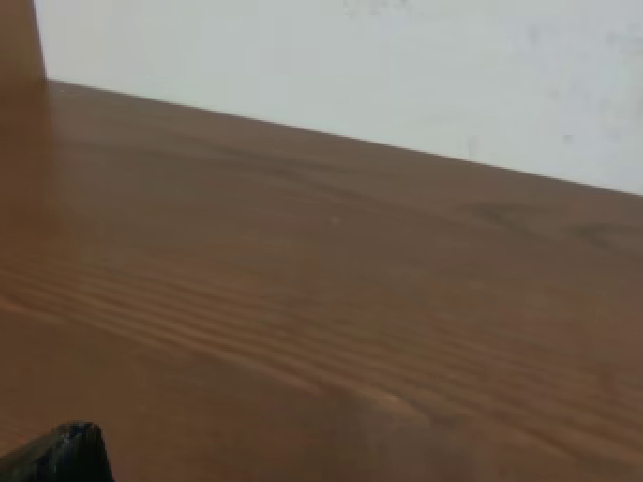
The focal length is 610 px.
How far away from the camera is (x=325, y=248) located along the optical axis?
0.461m

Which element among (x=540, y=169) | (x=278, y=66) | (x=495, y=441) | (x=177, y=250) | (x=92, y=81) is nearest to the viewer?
(x=495, y=441)

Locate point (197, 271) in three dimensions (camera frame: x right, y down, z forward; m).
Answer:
(-0.083, 0.020, 0.428)

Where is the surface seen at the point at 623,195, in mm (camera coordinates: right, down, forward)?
(294, -44, 565)

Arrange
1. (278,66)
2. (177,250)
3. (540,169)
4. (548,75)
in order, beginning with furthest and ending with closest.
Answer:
(278,66)
(540,169)
(548,75)
(177,250)

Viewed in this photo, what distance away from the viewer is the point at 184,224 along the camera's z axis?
1.576ft

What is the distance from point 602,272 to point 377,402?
227 millimetres

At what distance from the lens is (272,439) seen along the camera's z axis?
12.12 inches

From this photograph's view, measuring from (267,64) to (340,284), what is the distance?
0.995 ft

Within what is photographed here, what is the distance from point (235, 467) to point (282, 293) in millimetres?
138

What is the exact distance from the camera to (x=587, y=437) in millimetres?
313

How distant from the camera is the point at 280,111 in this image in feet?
2.143

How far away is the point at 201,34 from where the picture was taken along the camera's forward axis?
2.096 ft

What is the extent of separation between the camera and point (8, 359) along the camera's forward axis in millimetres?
350

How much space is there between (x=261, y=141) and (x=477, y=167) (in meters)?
0.219

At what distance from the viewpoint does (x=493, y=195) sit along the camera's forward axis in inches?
21.62

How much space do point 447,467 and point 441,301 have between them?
13.6cm

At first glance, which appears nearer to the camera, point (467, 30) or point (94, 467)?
point (94, 467)

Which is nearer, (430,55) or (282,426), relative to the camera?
(282,426)

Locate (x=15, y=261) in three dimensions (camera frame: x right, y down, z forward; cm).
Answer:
(-20.2, 1.4, 42.8)

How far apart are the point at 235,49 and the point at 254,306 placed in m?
0.338

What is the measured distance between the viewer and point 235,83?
25.78 inches

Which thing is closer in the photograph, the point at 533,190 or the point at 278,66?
the point at 533,190
